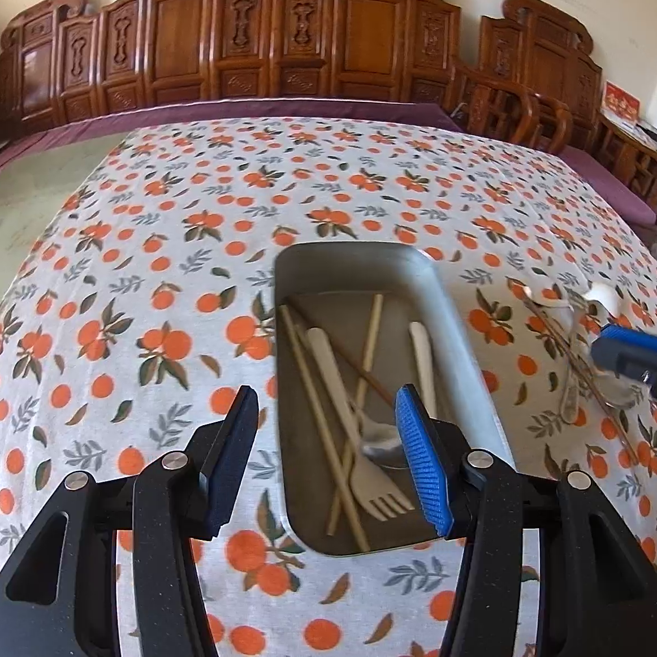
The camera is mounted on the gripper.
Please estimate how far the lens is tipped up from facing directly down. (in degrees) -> ~38°
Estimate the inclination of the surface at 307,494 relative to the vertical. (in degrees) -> ~90°
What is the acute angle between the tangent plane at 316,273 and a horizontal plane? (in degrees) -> ~86°
